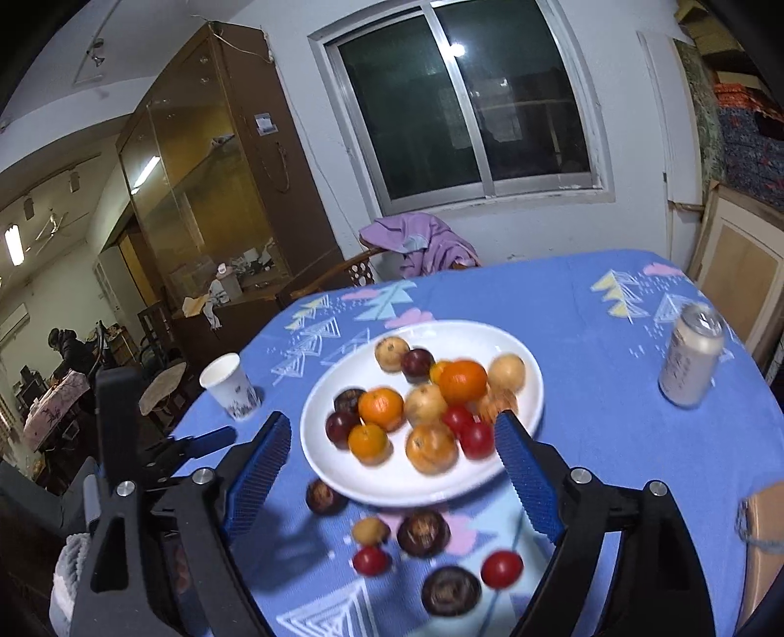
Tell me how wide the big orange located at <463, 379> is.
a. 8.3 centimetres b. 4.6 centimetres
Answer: b. 4.6 centimetres
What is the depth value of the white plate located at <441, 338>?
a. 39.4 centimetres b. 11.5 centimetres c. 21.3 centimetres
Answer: a. 39.4 centimetres
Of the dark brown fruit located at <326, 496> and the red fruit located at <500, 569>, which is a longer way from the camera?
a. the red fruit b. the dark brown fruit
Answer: b. the dark brown fruit
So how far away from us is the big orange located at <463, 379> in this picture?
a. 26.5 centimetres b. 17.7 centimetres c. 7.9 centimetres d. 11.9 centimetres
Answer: a. 26.5 centimetres
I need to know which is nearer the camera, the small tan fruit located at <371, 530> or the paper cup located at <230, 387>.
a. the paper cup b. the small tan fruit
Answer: b. the small tan fruit
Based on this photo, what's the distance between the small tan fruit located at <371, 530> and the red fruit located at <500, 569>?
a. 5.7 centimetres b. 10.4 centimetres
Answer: b. 10.4 centimetres
